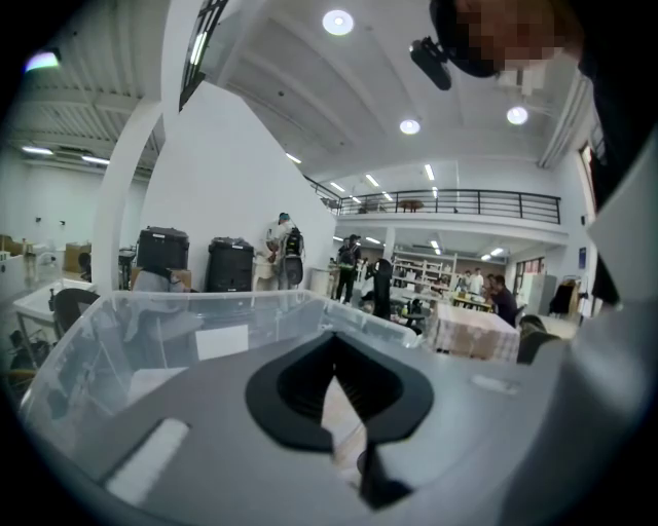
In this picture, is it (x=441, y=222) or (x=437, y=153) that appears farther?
(x=437, y=153)

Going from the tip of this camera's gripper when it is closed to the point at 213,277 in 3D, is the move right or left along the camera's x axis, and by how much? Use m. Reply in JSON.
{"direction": "left", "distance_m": 1.415}

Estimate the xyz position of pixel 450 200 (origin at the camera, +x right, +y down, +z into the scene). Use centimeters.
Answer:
(448.0, -201.0, 476.4)

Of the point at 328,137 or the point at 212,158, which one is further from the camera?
the point at 328,137

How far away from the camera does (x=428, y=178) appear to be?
6.476 m

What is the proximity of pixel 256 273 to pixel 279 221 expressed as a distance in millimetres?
1032

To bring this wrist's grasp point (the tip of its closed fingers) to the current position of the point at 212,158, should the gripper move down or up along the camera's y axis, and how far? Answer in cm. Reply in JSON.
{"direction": "up", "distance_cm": 153.5}

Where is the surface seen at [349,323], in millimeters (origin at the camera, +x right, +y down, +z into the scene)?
(55, 207, 441)

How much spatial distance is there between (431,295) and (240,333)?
17.684ft

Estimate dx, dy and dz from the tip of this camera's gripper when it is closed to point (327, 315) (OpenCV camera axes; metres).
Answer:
(-0.020, 0.153, 0.386)

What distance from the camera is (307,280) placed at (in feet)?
12.164

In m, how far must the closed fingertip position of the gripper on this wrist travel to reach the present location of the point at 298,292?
0.481

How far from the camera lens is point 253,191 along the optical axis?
2.446m

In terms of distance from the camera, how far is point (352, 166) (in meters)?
6.956

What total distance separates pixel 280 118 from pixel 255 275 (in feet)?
20.444

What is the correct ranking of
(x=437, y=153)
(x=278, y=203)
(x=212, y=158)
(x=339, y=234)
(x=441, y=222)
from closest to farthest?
1. (x=212, y=158)
2. (x=278, y=203)
3. (x=441, y=222)
4. (x=437, y=153)
5. (x=339, y=234)

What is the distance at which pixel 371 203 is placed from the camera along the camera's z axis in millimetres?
6303

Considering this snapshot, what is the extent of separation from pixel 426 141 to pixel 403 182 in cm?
293.4

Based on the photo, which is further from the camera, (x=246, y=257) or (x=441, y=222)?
(x=441, y=222)

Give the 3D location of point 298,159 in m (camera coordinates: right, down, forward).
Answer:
(-1.667, -4.913, 7.191)

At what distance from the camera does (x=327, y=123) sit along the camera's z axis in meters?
4.907

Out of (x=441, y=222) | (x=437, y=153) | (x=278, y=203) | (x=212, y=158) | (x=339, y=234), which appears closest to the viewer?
(x=212, y=158)

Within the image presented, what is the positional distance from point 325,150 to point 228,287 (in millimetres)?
7104

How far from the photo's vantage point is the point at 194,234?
182.7cm

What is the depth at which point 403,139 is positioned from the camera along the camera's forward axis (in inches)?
189.57

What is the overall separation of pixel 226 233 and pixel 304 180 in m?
2.045

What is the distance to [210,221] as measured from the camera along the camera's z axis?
1983mm
